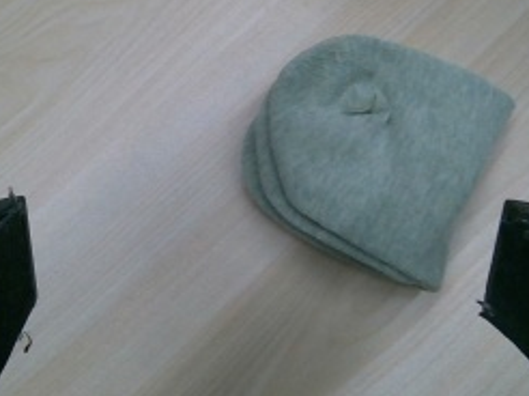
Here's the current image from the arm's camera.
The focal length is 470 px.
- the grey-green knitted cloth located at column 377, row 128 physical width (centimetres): 7.6
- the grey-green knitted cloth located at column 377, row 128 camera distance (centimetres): 16.9
